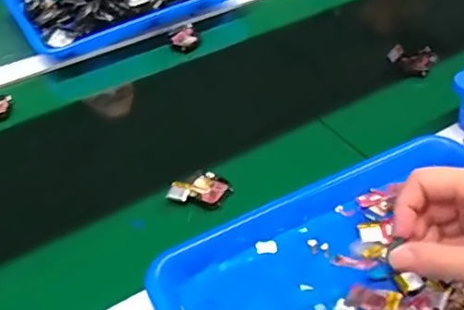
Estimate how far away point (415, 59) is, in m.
0.674
